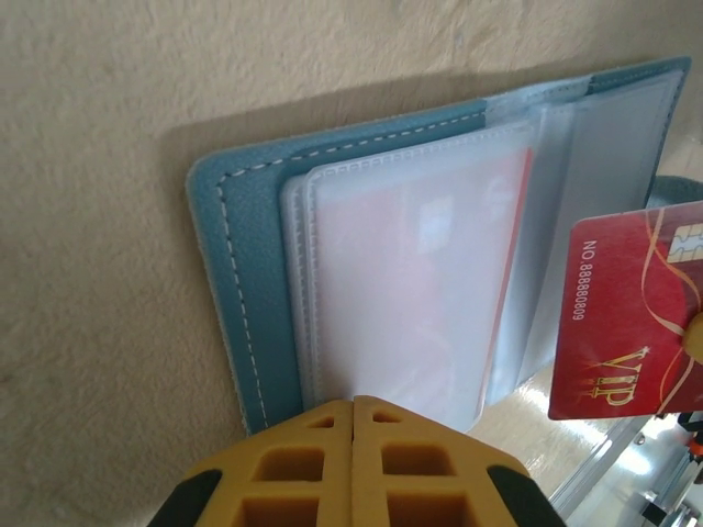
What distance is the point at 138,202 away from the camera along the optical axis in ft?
0.194

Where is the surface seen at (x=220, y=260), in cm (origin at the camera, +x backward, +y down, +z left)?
(-6.7, 0.0, 2.0)

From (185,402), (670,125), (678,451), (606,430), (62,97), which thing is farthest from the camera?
(678,451)

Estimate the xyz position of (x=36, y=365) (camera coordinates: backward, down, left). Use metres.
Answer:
(-0.059, 0.015, 0.043)

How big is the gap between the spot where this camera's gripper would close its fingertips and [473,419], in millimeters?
63

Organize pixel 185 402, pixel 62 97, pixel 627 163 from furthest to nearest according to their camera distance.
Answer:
pixel 627 163 → pixel 185 402 → pixel 62 97

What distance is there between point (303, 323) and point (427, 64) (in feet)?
0.176

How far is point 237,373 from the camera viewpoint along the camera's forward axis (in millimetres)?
77

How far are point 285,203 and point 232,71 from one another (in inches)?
0.80

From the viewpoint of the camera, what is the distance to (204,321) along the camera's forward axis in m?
0.073

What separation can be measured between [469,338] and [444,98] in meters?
0.061

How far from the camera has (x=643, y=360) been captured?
12.2cm

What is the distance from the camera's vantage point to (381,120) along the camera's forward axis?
3.00 inches

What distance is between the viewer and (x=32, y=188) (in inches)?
2.02

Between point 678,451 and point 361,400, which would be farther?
point 678,451

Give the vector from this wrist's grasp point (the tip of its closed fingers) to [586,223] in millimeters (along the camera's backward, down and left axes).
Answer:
(-5, -43, -55)

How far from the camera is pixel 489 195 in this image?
96mm

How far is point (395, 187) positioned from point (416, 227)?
0.036 ft

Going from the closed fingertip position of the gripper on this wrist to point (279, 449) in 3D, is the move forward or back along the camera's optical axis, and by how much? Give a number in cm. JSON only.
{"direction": "back", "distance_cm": 2.2}

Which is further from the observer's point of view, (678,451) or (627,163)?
(678,451)

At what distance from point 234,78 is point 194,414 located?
0.059m

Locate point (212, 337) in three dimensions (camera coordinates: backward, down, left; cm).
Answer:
(-7.5, 1.3, 2.4)

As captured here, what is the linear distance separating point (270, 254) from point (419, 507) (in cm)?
4.4

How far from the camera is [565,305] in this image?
11.4 cm

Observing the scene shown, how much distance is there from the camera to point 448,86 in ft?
0.281

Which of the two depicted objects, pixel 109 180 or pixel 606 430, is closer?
pixel 109 180

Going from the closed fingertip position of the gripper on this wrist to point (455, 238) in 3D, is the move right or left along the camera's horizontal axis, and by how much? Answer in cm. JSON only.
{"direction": "right", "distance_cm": 2.3}
